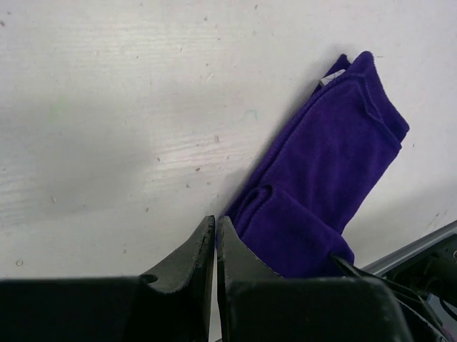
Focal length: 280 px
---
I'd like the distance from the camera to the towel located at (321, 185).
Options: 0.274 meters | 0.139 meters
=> 0.274 meters
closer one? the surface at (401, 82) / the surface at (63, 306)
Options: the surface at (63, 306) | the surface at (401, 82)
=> the surface at (63, 306)
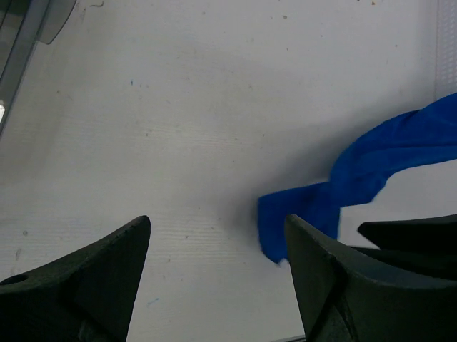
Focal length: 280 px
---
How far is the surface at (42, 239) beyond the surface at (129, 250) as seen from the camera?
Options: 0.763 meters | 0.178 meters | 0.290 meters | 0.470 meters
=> 0.178 meters
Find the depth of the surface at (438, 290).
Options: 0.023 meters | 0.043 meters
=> 0.043 meters
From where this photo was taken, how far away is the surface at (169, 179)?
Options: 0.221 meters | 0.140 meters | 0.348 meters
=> 0.348 meters
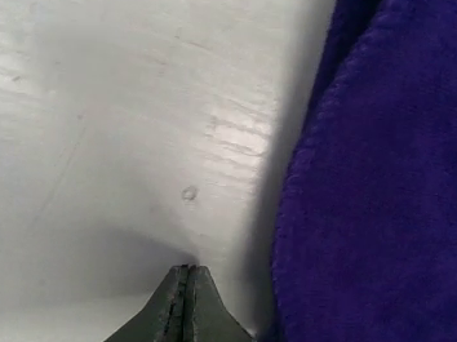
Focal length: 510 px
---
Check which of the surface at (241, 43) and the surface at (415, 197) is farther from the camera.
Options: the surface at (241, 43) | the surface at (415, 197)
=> the surface at (415, 197)
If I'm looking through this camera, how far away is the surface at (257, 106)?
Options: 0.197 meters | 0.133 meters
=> 0.133 meters
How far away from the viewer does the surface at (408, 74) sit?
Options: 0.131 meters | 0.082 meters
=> 0.131 meters
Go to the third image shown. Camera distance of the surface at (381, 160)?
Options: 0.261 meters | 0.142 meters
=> 0.142 meters
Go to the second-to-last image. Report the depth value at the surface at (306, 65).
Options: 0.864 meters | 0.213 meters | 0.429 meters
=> 0.429 meters
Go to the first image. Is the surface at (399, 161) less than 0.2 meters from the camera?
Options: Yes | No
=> No
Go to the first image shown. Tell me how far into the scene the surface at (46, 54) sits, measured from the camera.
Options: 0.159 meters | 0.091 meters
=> 0.159 meters
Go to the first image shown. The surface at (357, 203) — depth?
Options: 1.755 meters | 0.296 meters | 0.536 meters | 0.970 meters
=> 0.296 meters
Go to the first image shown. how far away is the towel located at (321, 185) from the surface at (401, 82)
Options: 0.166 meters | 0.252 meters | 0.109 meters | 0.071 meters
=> 0.166 meters
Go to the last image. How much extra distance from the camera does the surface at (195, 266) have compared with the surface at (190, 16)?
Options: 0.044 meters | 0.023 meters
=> 0.023 meters
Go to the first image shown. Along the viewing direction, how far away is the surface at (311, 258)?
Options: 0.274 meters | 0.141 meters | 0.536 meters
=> 0.274 meters
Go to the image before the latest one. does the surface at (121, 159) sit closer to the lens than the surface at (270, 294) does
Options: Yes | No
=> Yes
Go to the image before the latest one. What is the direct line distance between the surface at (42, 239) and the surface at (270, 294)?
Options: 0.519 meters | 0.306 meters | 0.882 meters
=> 0.306 meters
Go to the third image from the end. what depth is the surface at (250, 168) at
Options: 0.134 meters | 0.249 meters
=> 0.249 meters
